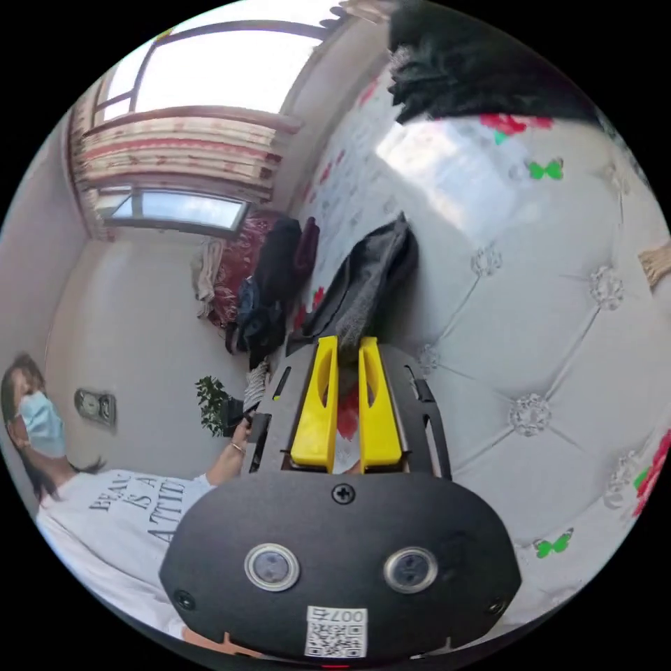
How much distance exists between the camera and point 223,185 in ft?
4.913

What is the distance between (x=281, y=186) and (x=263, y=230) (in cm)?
55.1

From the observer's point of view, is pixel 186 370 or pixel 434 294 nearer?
pixel 434 294

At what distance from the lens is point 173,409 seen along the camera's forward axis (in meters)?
1.605

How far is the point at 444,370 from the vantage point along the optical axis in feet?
0.830

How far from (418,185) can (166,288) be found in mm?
2706

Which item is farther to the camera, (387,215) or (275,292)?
(275,292)

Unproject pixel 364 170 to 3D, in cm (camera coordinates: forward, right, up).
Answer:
(56.1, 10.3, 64.2)

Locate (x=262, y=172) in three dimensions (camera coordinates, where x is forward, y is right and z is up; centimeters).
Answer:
(155.6, -79.7, 182.7)

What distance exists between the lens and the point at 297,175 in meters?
1.644

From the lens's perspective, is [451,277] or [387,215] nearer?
[451,277]

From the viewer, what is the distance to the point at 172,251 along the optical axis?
6.148 feet

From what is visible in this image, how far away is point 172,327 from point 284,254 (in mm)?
1946

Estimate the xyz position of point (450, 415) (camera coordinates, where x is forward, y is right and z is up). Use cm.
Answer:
(23.1, 15.5, -9.8)

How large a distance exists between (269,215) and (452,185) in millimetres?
2409

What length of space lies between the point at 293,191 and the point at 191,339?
80.55 inches

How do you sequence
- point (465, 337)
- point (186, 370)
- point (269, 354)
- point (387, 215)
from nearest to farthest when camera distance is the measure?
point (465, 337) → point (387, 215) → point (269, 354) → point (186, 370)

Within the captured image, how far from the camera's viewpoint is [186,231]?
5.105ft

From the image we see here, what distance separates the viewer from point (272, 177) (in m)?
1.628

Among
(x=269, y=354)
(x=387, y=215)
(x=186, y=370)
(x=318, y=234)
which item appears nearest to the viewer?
(x=387, y=215)

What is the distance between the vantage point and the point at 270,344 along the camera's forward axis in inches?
49.61

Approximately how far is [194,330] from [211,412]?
1032 millimetres

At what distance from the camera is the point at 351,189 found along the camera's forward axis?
631 mm
